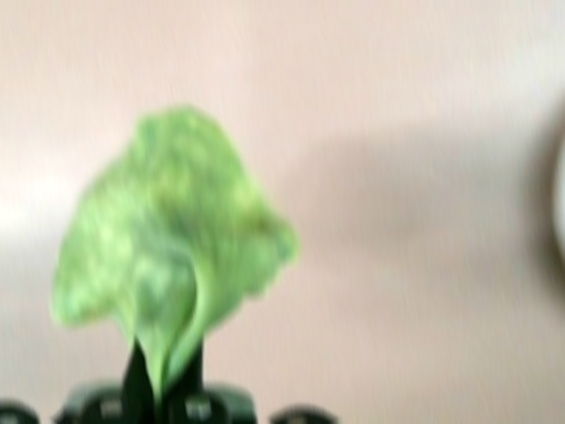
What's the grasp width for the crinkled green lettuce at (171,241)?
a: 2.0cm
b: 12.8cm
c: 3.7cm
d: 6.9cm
d

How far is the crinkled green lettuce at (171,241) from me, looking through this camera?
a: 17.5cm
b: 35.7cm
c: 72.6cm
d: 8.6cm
a

